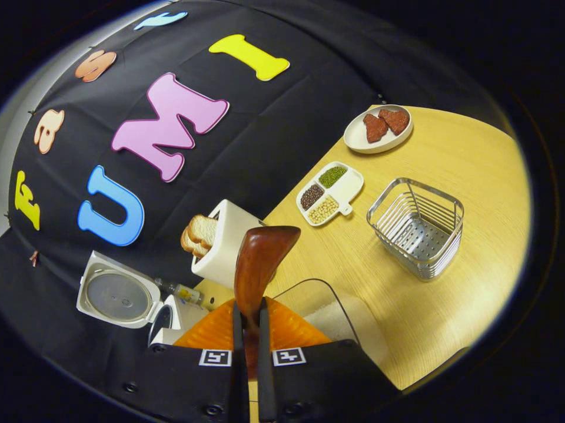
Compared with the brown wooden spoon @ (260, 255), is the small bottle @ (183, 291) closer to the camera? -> no
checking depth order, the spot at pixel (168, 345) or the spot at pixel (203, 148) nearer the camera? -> the spot at pixel (168, 345)
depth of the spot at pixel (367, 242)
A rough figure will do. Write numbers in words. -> twenty-nine centimetres
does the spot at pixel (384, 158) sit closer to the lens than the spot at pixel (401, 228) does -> no
